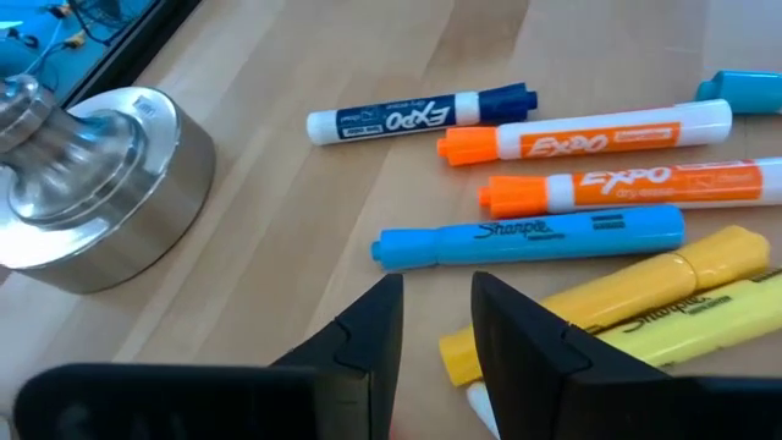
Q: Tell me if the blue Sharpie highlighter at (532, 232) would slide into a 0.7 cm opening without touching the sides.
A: no
